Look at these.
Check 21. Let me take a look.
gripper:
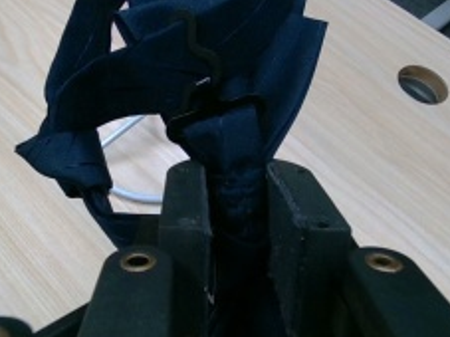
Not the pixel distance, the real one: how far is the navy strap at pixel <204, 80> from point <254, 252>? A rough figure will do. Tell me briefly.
About 4 cm.

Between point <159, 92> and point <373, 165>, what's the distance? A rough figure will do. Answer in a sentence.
I get 30 cm.

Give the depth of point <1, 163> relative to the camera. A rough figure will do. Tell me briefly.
About 31 cm.

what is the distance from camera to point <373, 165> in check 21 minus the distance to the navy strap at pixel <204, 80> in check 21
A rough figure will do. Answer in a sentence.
My estimate is 27 cm.

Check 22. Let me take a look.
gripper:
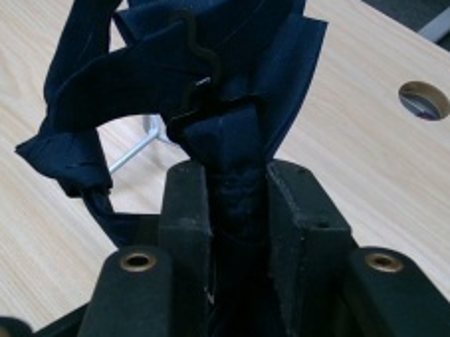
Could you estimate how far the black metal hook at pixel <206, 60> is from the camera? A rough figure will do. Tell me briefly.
About 9 cm from the camera.

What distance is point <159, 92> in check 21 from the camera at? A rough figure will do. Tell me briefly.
Approximately 9 cm.

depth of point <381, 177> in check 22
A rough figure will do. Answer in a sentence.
That's 37 cm.

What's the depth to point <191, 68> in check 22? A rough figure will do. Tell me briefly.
9 cm from the camera.

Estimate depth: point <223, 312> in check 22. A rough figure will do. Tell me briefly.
About 10 cm.

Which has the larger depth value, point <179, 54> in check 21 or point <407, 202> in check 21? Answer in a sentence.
Point <407, 202> in check 21 lies farther out.

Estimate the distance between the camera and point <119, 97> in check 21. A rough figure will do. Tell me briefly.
Around 9 cm.

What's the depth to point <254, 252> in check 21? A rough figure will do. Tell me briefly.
Approximately 10 cm.

